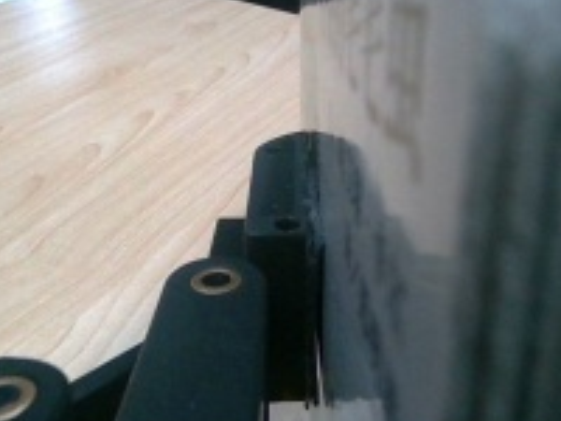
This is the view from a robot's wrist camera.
Can you tell if point (200,119) is more than 24cm away from the camera? (Y/N)
Y
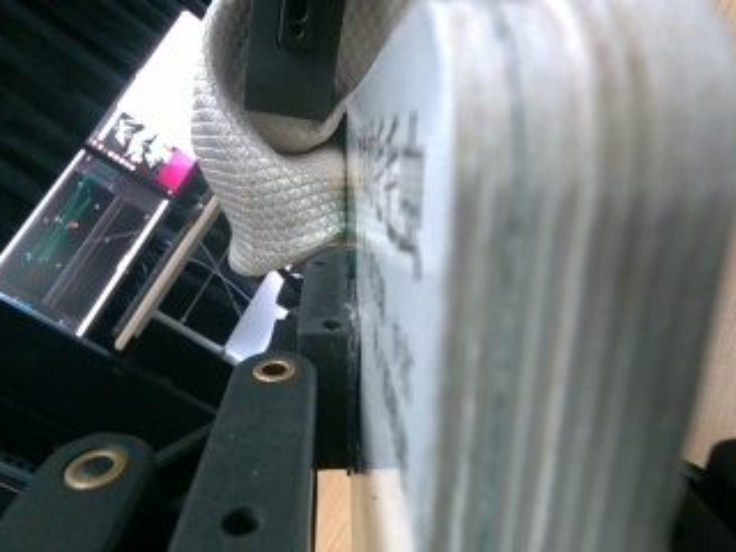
Can you tell if point (594,472) is more than 3cm away from the camera? (Y/N)
Y
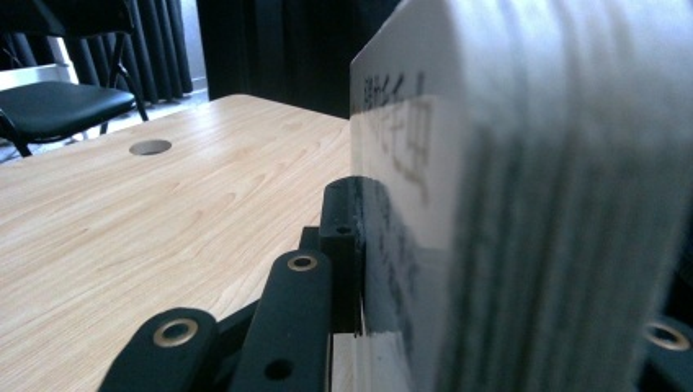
Can you tell if point (288,245) is more than 39cm away from the camera? (Y/N)
N
